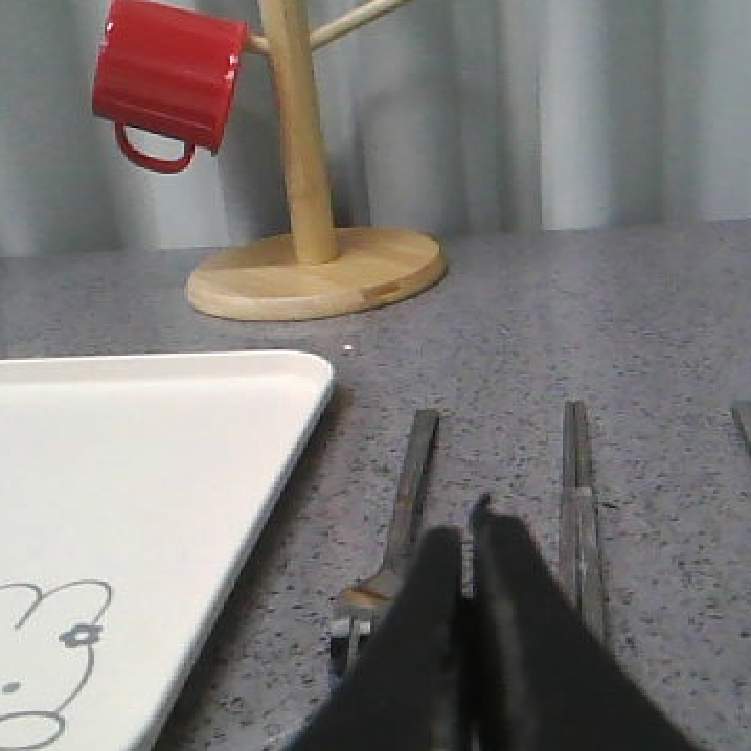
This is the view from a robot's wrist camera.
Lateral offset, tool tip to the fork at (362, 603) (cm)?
2.8 centimeters left

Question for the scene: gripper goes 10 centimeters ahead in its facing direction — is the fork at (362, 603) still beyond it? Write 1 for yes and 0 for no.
1

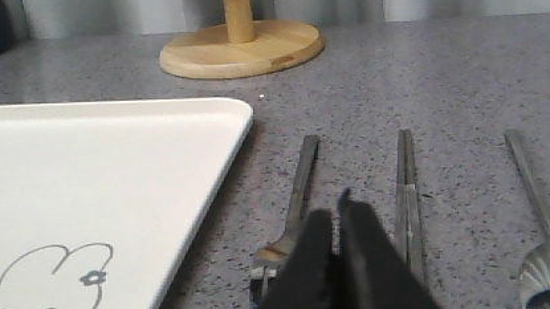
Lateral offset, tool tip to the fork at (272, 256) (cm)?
2.7 centimeters left

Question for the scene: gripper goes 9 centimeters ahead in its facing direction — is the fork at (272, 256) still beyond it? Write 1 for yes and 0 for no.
1

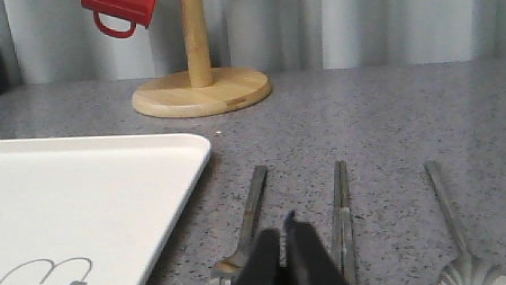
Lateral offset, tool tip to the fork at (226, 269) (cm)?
2.9 centimeters left

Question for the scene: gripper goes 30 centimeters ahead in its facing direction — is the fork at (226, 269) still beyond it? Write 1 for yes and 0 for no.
0

